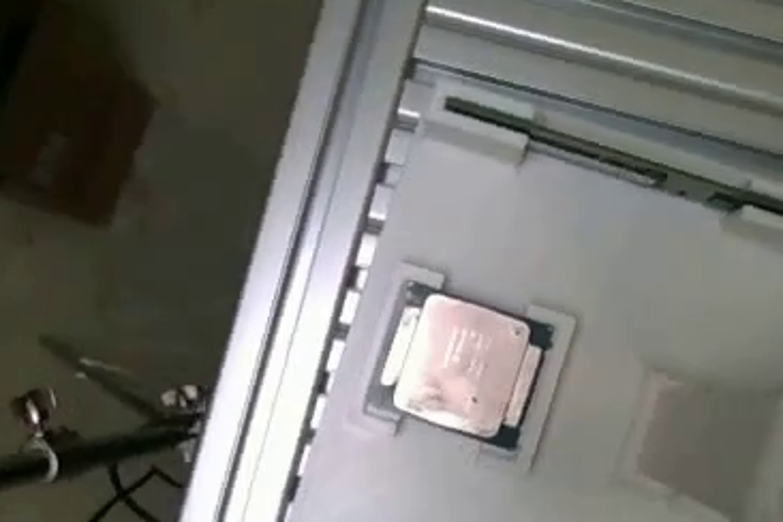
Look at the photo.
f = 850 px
How far does the square silver processor chip near 463,360 lie from the point of view of this shot? No need to be exact.
Its depth is about 28 cm.
How far should the jaws open to grab the square silver processor chip near 463,360? No need to be exact.
I'd put it at 5 cm.
